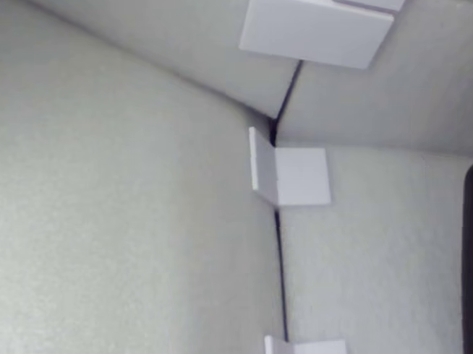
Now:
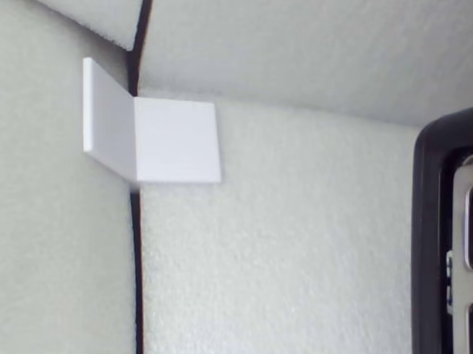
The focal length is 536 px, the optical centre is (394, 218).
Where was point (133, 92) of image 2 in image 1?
[274, 144]
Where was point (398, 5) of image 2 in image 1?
[453, 79]
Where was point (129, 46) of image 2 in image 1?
[274, 116]
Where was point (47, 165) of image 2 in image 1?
[235, 199]
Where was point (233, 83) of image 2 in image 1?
[337, 133]
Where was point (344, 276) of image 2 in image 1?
[415, 270]
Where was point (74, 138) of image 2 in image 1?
[247, 181]
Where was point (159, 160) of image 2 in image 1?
[291, 190]
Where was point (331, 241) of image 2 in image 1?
[406, 245]
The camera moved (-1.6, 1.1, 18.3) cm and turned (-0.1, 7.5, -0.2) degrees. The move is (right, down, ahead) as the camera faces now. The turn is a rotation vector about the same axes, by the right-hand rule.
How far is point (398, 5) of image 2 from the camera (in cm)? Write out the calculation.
Match in image 1: (453, 79)
Lens distortion: small
Without the rotation = (453, 79) rotated by (0.1, -7.5, 0.2) degrees = (383, 79)
Shift in y = 79 − 5 = 74 px
Pixels from centre = 79 − 218 = -139 px
Depth = (focal length × move down − pixels from centre × move ahead) / shift = (536 × 1.1 − (-139) × 18.3) / 74 = (589.6 − (-2543.7)) / 74 = 3133.3 / 74 = 42.3 cm
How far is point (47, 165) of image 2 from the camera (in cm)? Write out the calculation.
Match in image 1: (235, 199)
Lens distortion: too large to triangulate
Estimated depth ≈ 33.3 cm
